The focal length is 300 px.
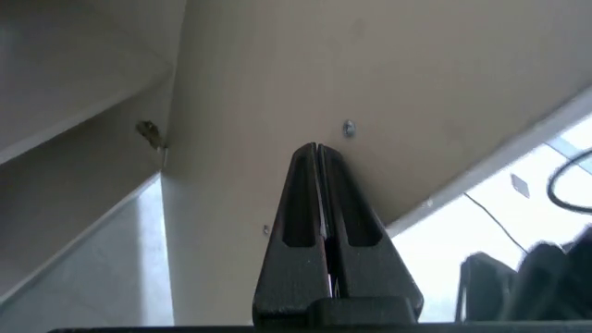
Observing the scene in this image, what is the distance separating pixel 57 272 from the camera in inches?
21.84

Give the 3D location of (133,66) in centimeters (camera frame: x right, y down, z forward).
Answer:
(-22.5, -14.4, 41.5)

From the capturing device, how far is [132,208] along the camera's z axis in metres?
0.68

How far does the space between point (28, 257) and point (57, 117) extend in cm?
27.8

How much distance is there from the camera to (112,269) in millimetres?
602

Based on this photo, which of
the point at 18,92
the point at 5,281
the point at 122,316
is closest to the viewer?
the point at 18,92

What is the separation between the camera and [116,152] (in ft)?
1.97

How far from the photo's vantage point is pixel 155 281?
0.63m

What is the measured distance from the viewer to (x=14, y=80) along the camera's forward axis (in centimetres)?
32.1

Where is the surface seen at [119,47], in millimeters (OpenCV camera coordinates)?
(-248, -172, 421)

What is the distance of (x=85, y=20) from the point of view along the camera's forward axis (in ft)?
1.38

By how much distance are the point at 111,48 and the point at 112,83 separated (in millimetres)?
69

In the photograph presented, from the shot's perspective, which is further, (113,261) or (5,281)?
(113,261)

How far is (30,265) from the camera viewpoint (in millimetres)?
450

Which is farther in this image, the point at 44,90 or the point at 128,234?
the point at 128,234

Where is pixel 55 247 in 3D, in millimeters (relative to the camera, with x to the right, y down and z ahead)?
(-384, 125, 477)

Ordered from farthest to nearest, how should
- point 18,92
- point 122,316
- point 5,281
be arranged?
1. point 122,316
2. point 5,281
3. point 18,92

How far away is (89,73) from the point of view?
37.4cm

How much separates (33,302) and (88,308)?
0.275 feet

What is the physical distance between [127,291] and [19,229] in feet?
0.72

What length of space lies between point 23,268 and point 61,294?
12.9 centimetres

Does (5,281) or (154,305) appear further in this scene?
(154,305)

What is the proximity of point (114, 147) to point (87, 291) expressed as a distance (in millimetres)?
281
